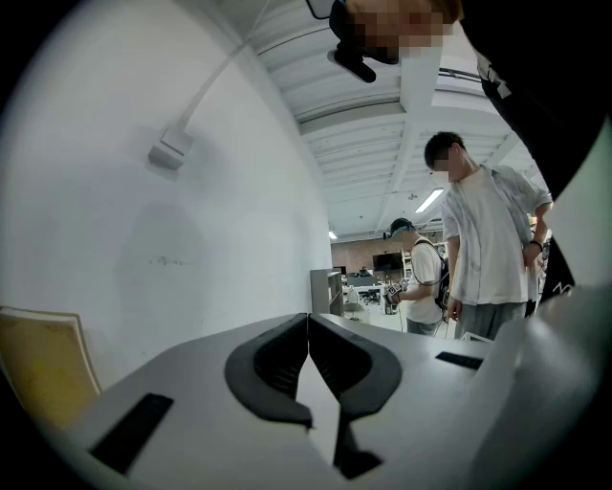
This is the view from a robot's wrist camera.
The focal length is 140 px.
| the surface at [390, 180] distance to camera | 213.7 centimetres |
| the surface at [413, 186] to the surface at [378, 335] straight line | 312.8 centimetres |
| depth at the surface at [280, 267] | 71.1 centimetres |
